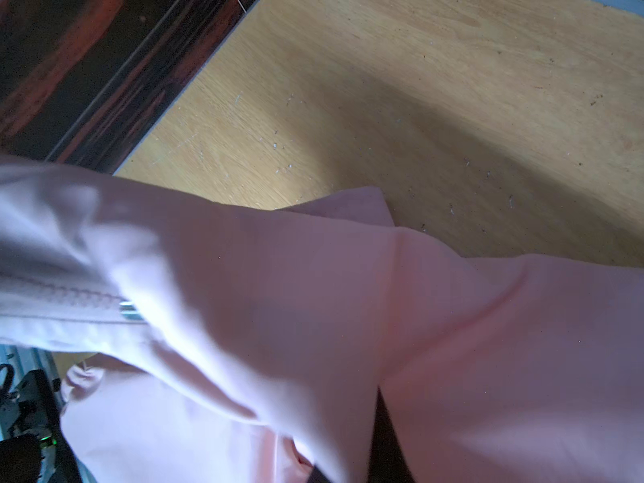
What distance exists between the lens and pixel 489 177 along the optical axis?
0.24 m

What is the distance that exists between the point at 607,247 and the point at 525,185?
0.08 m

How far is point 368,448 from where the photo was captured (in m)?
0.06

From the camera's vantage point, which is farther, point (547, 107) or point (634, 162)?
point (547, 107)

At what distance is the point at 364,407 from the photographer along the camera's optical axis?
0.261 feet

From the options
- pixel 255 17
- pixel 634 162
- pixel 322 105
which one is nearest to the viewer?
pixel 634 162

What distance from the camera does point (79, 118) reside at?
45.4cm

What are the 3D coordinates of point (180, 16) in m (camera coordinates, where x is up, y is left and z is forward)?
(0.329, 0.216, 0.449)

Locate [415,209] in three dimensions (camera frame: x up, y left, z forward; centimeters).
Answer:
(3.0, -9.5, 25.9)

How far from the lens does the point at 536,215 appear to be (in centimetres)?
21.6

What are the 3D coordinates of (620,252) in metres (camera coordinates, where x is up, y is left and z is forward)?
(-0.008, -0.238, 0.187)

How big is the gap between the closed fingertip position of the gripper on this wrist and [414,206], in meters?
0.20

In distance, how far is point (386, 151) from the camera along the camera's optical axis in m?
0.29

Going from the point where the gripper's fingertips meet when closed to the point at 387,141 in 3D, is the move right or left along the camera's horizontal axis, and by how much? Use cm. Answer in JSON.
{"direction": "right", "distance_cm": 6.2}

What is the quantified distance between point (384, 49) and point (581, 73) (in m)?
0.20

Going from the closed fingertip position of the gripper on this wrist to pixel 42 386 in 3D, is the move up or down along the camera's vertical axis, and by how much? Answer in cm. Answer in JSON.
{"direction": "down", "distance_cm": 12.2}

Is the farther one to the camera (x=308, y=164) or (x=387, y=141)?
(x=308, y=164)

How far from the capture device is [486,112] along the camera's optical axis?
0.25 m

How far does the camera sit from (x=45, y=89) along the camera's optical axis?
1.359 ft

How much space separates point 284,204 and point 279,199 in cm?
1.0

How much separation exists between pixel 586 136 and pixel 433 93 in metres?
0.15

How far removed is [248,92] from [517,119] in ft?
1.10

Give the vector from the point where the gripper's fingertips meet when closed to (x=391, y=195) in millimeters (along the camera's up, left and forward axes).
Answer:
(95, -62, 179)

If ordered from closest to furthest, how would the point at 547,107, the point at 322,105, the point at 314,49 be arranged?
1. the point at 547,107
2. the point at 322,105
3. the point at 314,49

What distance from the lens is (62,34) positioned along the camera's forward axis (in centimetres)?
39.1

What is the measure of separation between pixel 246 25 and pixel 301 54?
0.12 metres

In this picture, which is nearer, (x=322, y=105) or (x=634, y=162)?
(x=634, y=162)
